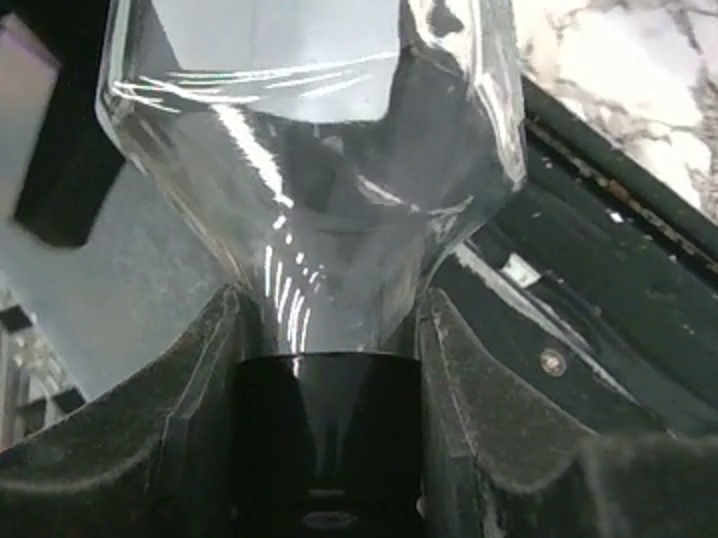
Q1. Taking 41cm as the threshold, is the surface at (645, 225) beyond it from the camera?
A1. nope

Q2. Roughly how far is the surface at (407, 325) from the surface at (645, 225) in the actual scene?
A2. 21cm

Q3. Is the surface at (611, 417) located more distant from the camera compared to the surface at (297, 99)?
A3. yep

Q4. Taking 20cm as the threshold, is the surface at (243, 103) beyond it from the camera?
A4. nope

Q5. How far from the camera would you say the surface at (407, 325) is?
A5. 12cm

